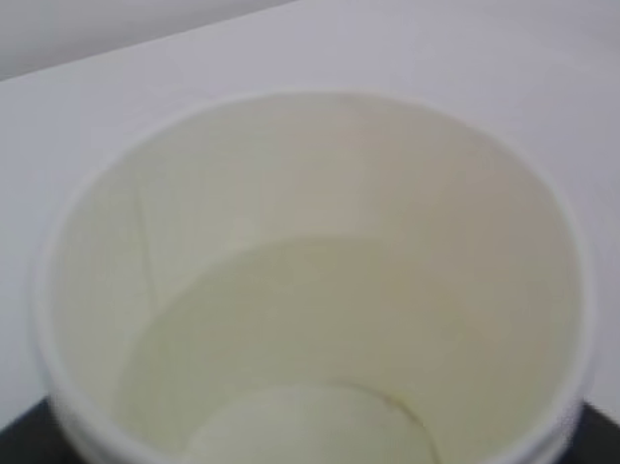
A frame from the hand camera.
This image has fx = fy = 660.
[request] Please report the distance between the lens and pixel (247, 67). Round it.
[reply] 35 cm
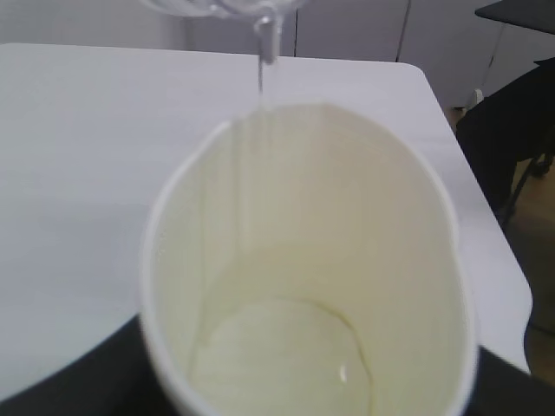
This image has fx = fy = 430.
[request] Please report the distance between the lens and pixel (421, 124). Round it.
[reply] 47 cm
